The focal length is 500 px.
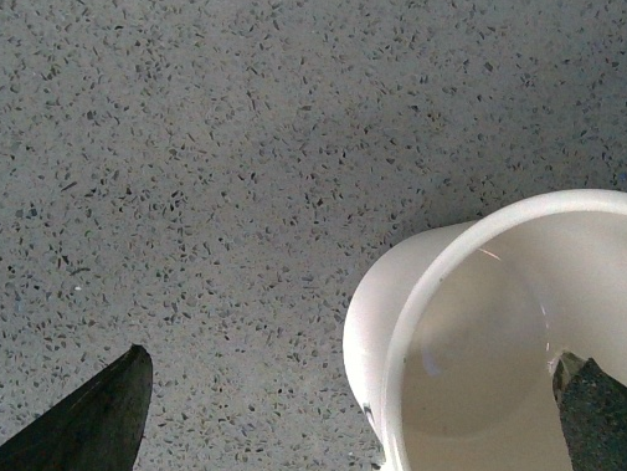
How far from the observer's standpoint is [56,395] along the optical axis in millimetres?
171

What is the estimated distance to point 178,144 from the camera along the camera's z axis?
18.2 centimetres

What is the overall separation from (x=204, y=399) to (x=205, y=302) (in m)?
0.035

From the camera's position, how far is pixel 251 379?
178mm

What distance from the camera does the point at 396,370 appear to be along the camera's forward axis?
0.094m

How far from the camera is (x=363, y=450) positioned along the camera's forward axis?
0.180 m

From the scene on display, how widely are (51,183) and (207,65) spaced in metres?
0.071

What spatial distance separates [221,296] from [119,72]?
0.295 ft

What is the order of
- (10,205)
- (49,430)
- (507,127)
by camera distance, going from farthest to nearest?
(507,127) → (10,205) → (49,430)

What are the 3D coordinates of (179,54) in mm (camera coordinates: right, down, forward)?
(-50, -67, 185)

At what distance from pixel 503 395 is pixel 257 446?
9.4 centimetres

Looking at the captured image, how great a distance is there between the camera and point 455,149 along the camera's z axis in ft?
0.632

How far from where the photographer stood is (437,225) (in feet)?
0.623

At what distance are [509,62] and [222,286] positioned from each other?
140 millimetres

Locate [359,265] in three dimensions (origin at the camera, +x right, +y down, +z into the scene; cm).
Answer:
(1.7, 1.1, 18.6)

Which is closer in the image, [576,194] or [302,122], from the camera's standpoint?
[576,194]

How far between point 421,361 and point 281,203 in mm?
78

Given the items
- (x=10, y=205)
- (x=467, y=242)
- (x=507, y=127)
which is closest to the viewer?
(x=467, y=242)

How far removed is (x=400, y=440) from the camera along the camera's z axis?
9.4 centimetres

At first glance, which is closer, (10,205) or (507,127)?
(10,205)

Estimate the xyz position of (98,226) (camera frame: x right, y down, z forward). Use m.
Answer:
(-0.077, -0.003, 0.176)

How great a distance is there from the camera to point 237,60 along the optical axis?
7.35 inches

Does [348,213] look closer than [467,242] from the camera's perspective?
No
